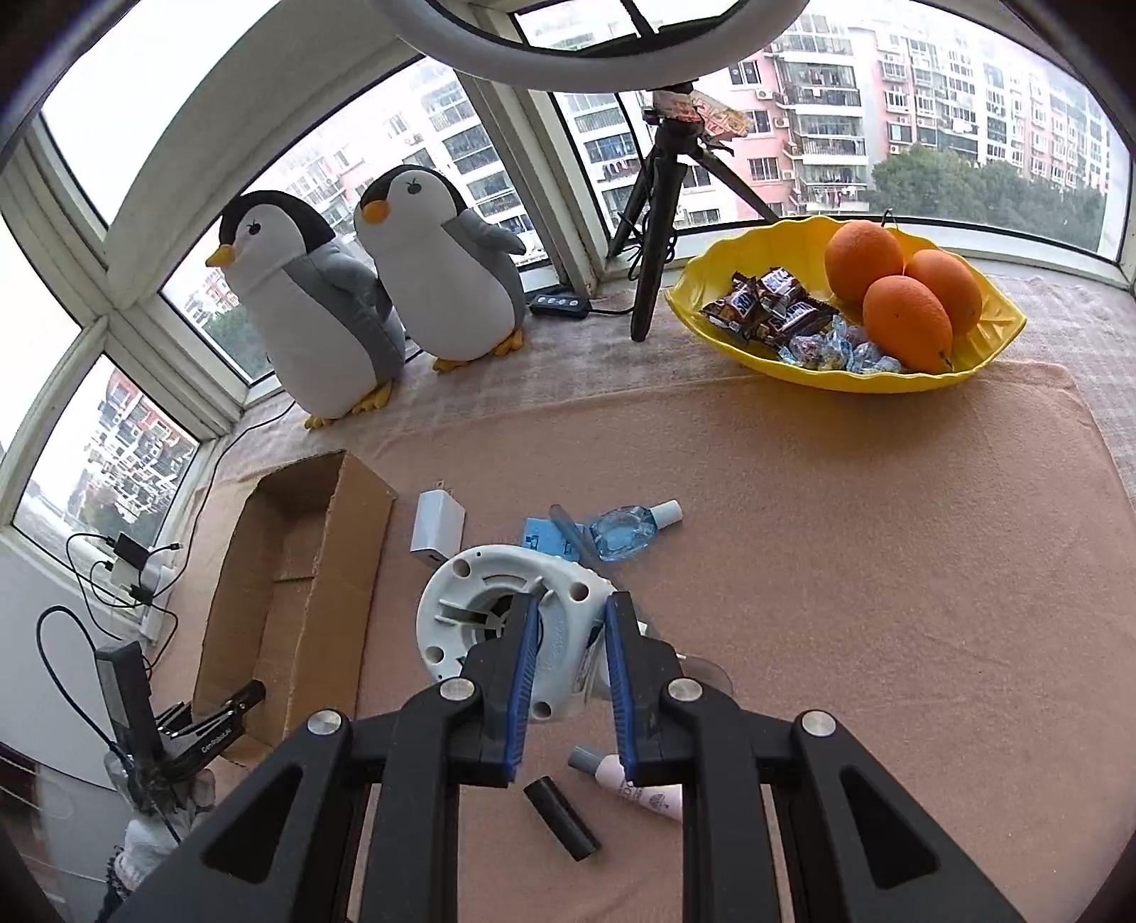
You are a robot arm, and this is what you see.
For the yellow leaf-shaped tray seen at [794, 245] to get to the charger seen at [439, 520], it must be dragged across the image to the left.
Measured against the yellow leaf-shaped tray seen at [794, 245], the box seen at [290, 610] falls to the left in the image.
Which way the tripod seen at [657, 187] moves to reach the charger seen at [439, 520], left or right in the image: left.
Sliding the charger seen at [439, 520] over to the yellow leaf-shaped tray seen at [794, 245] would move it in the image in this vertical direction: up.
